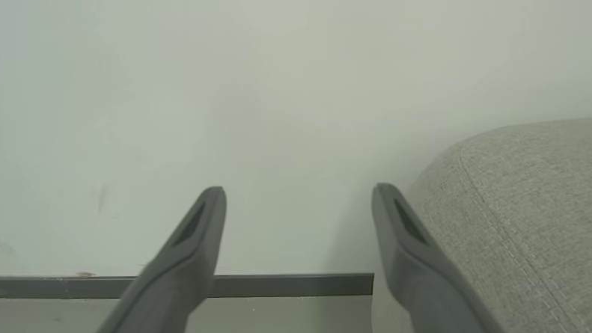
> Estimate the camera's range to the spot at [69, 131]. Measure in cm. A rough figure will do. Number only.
36
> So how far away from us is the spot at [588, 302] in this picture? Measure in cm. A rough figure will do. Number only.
15
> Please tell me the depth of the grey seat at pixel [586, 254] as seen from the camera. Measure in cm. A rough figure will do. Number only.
17
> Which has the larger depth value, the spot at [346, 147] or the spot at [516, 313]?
spot at [346, 147]
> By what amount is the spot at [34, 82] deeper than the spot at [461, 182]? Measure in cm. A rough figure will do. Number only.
9
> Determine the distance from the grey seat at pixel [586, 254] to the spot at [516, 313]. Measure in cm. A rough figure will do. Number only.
4
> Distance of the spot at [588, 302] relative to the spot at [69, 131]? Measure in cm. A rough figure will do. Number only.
42
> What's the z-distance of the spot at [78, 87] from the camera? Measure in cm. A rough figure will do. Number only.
34
